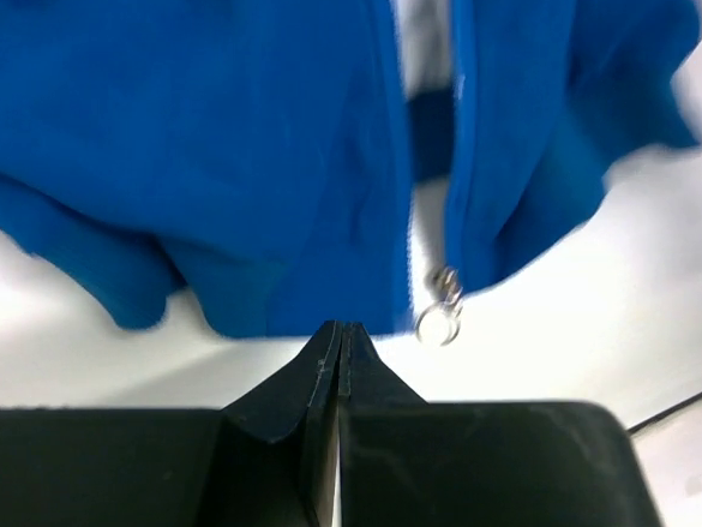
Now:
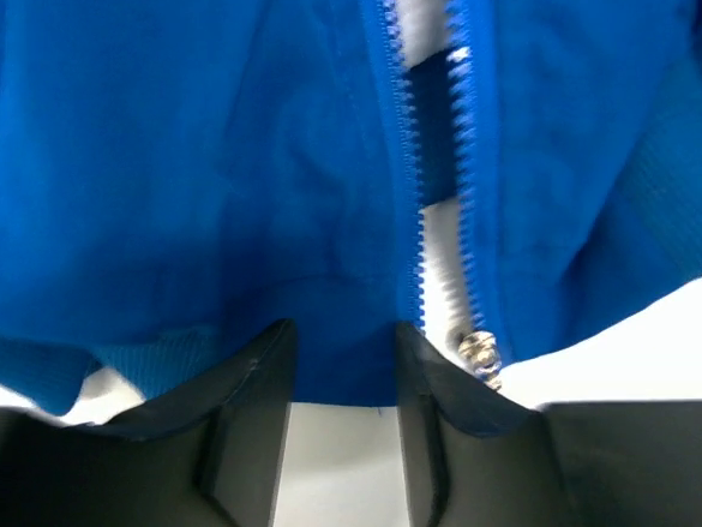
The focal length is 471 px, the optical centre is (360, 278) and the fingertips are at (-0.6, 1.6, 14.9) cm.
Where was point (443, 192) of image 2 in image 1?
[426, 175]
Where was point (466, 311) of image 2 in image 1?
[442, 255]
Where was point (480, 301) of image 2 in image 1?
[455, 245]
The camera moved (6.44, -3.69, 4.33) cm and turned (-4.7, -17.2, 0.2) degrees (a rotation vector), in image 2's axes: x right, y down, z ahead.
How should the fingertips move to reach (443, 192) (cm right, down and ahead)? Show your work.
Same point in image 1: (426, 175)
Lens distortion: small
Corrected for the turn = (426, 175) rotated by (4.7, 17.2, -0.2) degrees = (585, 121)
Parallax in x = 585 - 443 = 142 px
Pixels from centre = 585 - 360 = 225 px
Depth = (focal length * move right - pixels from centre * move ahead) / parallax = (471 * 6.44 - 225 * 4.33) / 142 = (3033.24 - 974.25) / 142 = 2058.99 / 142 = 14.5 cm
Right of the camera = (x - centre x) * depth / focal length = (443 - 360) * 14.5 / 471 = 2.6 cm
Down from the camera = (y - centre y) * depth / focal length = (192 - 278) * 14.5 / 471 = -2.6 cm
Offset = (right, down, depth) - fingertips = (2.6, -2.6, 14.5) - (-0.6, 1.6, 14.9) = (3.2, -4.2, -0.4) cm
Between the fingers? no
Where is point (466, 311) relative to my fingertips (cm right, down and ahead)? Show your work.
Same point in image 1: (442, 255)
Lens distortion: small
Corrected for the turn = (442, 255) rotated by (4.7, 17.2, -0.2) degrees = (602, 211)
Parallax in x = 602 - 466 = 136 px
Pixels from centre = 602 - 360 = 242 px
Depth = (focal length * move right - pixels from centre * move ahead) / parallax = (471 * 6.44 - 242 * 4.33) / 136 = (3033.24 - 1047.86) / 136 = 1985.38 / 136 = 14.6 cm
Right of the camera = (x - centre x) * depth / focal length = (466 - 360) * 14.6 / 471 = 3.3 cm
Down from the camera = (y - centre y) * depth / focal length = (311 - 278) * 14.6 / 471 = 1.0 cm
Offset = (right, down, depth) - fingertips = (3.3, 1.0, 14.6) - (-0.6, 1.6, 14.9) = (3.9, -0.6, -0.3) cm
Between the fingers? maybe
